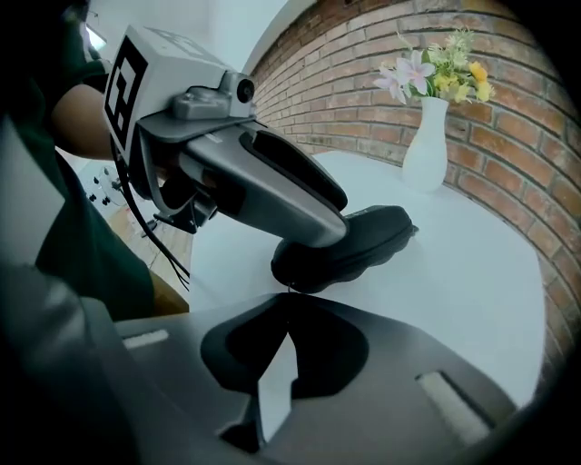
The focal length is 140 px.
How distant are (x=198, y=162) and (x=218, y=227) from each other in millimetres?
208

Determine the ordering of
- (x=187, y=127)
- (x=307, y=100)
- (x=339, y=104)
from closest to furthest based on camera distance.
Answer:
(x=187, y=127) → (x=339, y=104) → (x=307, y=100)

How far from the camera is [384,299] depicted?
11.7cm

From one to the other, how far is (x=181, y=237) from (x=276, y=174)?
2.077m

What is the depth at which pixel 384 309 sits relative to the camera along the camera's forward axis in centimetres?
11.0

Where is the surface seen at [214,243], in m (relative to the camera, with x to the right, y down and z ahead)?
(-0.130, 0.028, 0.216)

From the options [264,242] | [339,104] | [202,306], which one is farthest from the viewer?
[339,104]

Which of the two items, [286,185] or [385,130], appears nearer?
[286,185]

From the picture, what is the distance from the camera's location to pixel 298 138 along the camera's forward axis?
808 mm

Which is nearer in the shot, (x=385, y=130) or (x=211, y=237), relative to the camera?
(x=211, y=237)

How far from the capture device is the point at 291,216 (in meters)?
0.082

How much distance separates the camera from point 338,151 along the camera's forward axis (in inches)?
22.47

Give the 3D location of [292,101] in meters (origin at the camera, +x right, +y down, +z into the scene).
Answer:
(0.012, -0.773, 0.663)

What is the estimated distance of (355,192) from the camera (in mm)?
273

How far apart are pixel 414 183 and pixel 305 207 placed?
330mm

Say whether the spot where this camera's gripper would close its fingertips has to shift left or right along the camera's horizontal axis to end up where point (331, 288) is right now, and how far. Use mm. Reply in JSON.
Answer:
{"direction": "right", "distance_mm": 52}

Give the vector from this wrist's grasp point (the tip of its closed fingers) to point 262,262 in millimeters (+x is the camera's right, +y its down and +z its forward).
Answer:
(-30, -6, 70)

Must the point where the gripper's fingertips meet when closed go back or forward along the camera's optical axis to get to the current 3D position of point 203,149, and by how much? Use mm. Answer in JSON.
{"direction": "back", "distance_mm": 45}

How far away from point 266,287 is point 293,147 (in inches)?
5.92

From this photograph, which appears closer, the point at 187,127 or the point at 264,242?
the point at 187,127

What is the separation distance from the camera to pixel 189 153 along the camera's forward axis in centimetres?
6.0

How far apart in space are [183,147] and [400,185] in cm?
39.4

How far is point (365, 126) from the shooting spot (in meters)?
0.398

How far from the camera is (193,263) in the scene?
0.188 m

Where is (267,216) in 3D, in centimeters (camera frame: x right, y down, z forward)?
(-1.4, -0.7, 8.3)

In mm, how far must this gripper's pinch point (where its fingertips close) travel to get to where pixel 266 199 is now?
76

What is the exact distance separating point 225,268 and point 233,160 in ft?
0.506
